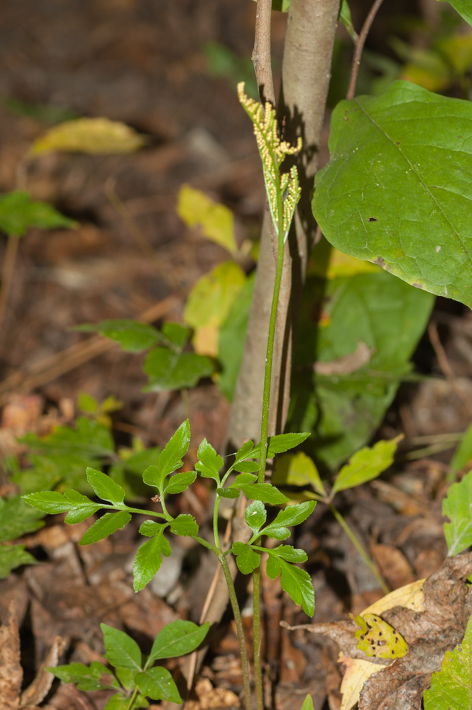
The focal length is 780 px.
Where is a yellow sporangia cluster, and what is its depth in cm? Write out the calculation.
Position in the image: (273, 160)
Opposite edges: (242, 82), (286, 238)
Span in pixels = √((286 - 242)² + (238 - 82)²) = 162 px
Physical span ≈ 5.9 cm
Depth = focal length · physical span / span in pixels = 780 · 5.9 / 162 = 28.4 cm
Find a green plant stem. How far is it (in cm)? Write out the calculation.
Position in the image: (270, 356)
Opposite edges: (260, 482), (281, 199)
Span in pixels = √((281 - 260)² + (482 - 199)²) = 284 px
Physical span ≈ 10.5 cm
Depth = focal length · physical span / span in pixels = 780 · 10.5 / 284 = 28.8 cm
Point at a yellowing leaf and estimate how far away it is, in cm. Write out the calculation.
Position in the image: (89, 138)
Opposite edges: (34, 142), (143, 136)
Span in pixels = √((143 - 34)² + (142 - 136)²) = 109 px
Physical span ≈ 7.7 cm
Depth = focal length · physical span / span in pixels = 780 · 7.7 / 109 = 55.1 cm
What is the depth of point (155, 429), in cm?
49.9
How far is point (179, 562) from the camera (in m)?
0.41
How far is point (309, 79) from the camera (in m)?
0.31
